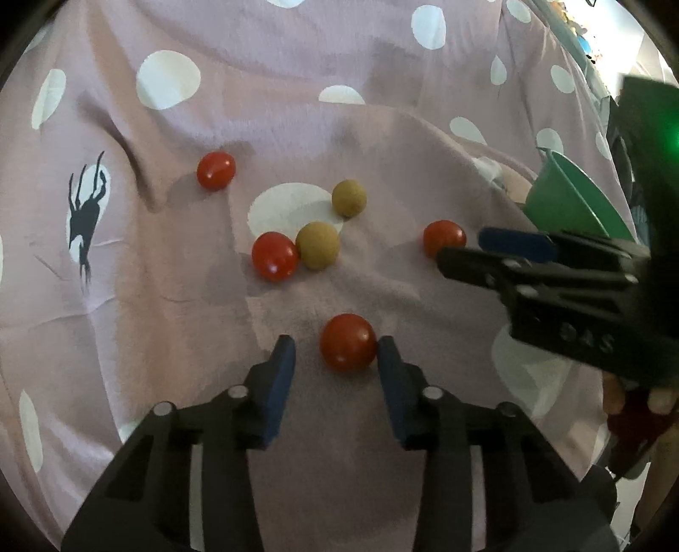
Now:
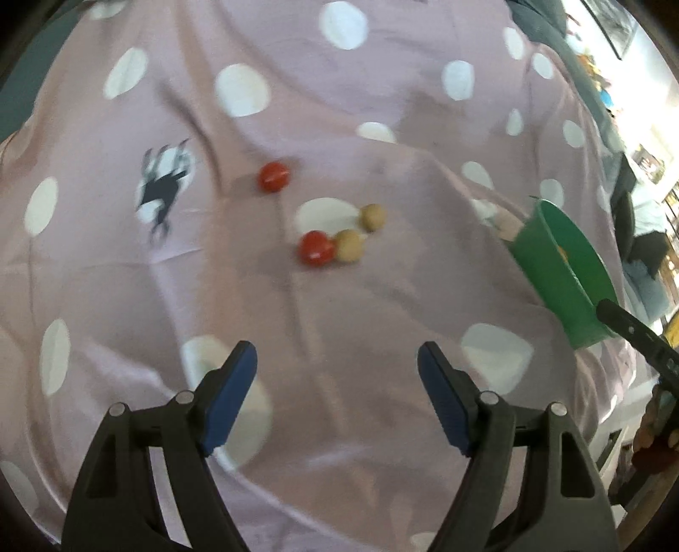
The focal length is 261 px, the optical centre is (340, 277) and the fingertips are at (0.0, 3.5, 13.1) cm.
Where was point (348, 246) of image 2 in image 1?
[319, 244]
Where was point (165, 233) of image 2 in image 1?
[87, 276]
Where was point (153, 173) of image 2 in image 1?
[77, 201]
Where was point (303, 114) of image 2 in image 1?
[246, 89]
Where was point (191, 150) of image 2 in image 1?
[106, 164]
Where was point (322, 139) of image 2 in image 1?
[272, 113]
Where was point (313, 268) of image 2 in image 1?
[275, 284]
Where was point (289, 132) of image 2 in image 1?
[231, 113]
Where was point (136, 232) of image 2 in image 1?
[72, 275]
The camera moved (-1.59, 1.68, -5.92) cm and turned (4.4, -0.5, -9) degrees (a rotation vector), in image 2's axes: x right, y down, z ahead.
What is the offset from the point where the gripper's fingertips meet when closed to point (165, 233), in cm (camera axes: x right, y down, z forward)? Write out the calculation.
Same point in image 1: (87, 276)
Lens distortion: too large to triangulate
Depth by eye ≈ 16.1 cm
Right of the camera ≈ -13.0 cm
Down from the camera ≈ -3.3 cm
Offset = (right, down, depth) - fingertips = (-13.0, -3.3, 16.1) - (0.0, 3.5, 13.1) = (-13.0, -6.8, 3.0) cm
Would closing now pinch that exact spot? no
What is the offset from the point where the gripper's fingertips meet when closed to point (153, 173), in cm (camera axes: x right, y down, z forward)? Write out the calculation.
Same point in image 1: (77, 201)
Lens distortion: too large to triangulate
Depth by eye ≈ 17.9 cm
Right of the camera ≈ -17.1 cm
Down from the camera ≈ -9.5 cm
Offset = (right, down, depth) - fingertips = (-17.1, -9.5, 17.9) - (0.0, 3.5, 13.1) = (-17.1, -13.0, 4.8) cm
Would closing now pinch that exact spot? no
